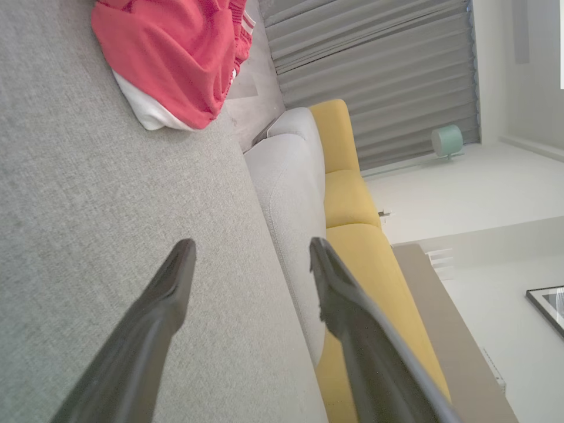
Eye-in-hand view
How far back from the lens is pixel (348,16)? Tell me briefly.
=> The distance from the camera to pixel (348,16) is 126.7 inches.
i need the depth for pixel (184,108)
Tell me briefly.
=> Pixel (184,108) is at a depth of 7.7 inches.
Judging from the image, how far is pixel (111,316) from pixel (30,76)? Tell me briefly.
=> The direct distance between pixel (111,316) and pixel (30,76) works out to 4.7 inches.
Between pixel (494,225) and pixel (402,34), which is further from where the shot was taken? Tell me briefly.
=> Comparing pixel (494,225) and pixel (402,34), the more distant object is pixel (402,34).
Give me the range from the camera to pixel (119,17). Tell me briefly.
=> The estimated depth of pixel (119,17) from the camera is 6.0 inches.
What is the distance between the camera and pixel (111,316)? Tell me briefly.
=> The depth of pixel (111,316) is 5.3 inches.
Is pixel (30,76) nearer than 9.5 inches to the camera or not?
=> yes
